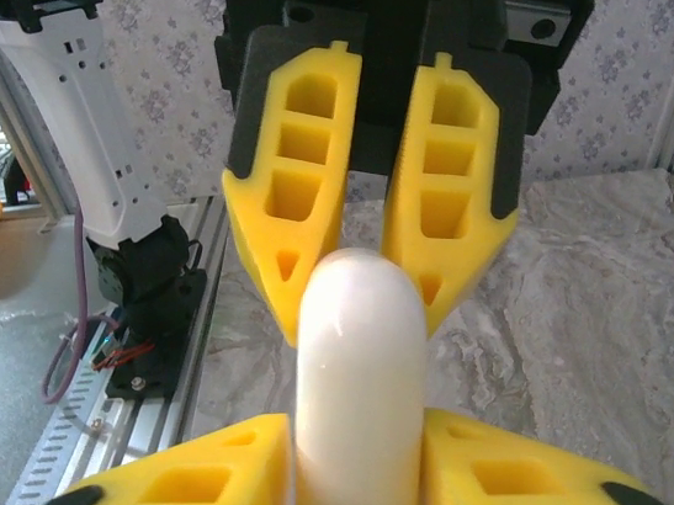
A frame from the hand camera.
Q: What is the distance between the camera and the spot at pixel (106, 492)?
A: 6.4 centimetres
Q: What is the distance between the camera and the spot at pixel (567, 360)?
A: 47.7 centimetres
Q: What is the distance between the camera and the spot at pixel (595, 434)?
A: 41.0 centimetres
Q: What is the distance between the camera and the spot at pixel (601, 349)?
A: 48.5 centimetres
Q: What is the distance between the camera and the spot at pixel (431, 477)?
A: 7.4 centimetres
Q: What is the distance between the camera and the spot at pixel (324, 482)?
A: 7.6 centimetres
